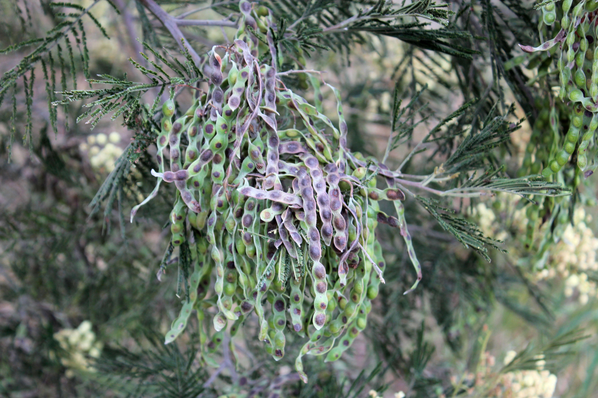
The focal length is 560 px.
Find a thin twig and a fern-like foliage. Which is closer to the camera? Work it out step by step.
Thin twig: at (204, 23), depth: about 31.7 cm
Fern-like foliage: at (460, 227), depth: about 27.8 cm
Depths: 27.8 < 31.7
Closer: fern-like foliage
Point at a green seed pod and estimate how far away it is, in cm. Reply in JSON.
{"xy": [296, 305], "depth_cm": 25.8}
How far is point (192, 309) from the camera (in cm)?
28.2
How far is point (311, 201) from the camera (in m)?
0.243
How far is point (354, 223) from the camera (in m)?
0.256
